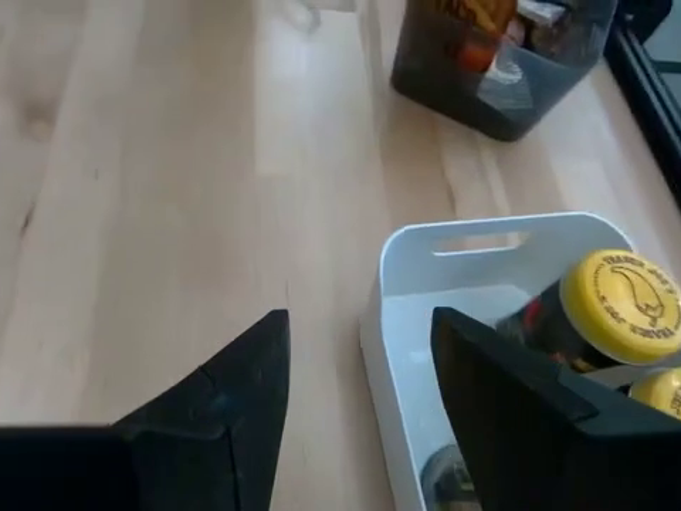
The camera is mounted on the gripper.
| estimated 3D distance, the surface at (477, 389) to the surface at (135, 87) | 35.2 centimeters |
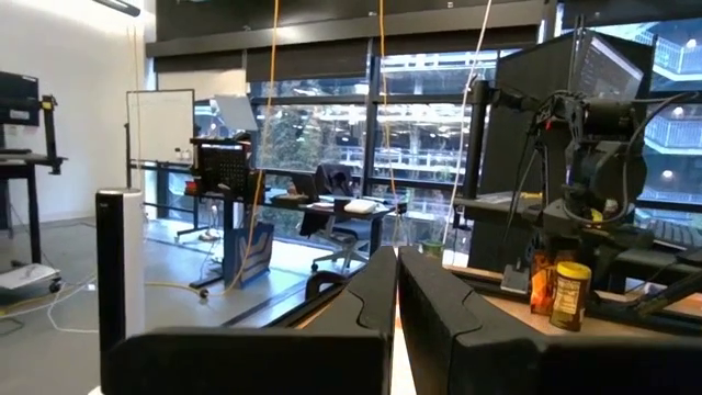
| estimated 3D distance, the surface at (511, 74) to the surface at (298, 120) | 251.6 centimeters |
